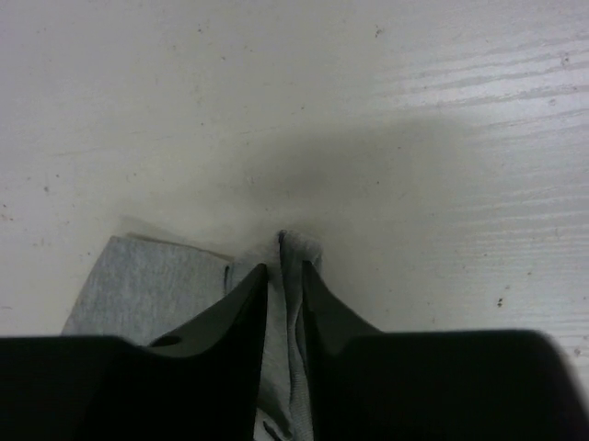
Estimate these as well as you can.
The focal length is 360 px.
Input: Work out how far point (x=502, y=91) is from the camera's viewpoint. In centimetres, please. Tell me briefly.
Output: Roughly 12.3 cm from the viewpoint.
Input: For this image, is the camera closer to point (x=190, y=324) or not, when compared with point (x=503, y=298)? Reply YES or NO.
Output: YES
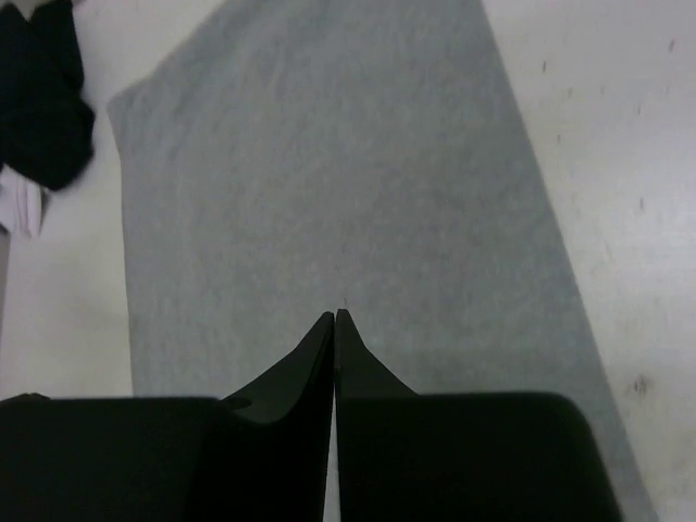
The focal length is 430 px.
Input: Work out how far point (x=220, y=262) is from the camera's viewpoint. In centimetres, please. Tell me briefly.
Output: Roughly 33.8 cm from the viewpoint.
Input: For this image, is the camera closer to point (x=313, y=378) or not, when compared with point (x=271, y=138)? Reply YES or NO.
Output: YES
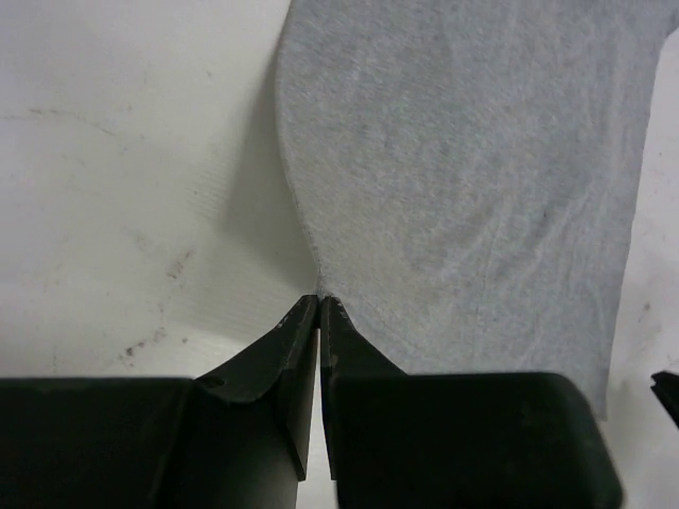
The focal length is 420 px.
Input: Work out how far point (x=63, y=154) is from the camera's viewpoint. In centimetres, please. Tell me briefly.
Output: Roughly 19.3 cm from the viewpoint.
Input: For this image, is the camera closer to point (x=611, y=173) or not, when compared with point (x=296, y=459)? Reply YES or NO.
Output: NO
